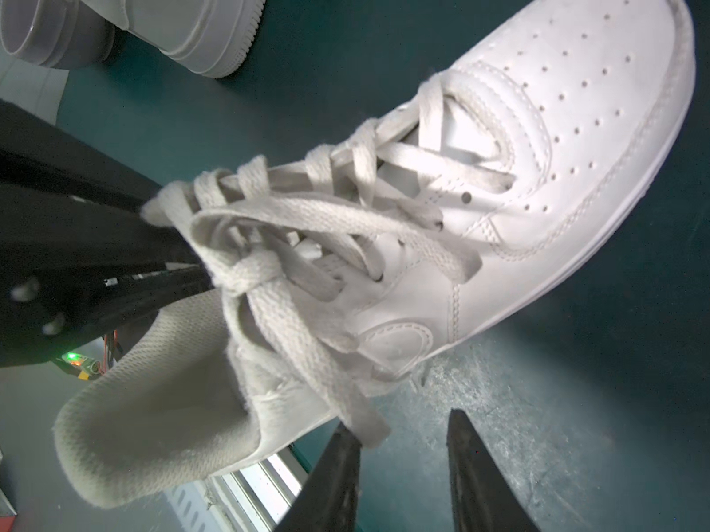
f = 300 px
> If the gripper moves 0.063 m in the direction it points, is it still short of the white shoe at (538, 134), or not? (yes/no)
No.
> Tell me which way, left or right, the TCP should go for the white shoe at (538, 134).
Right.
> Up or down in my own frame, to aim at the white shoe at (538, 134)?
Up.
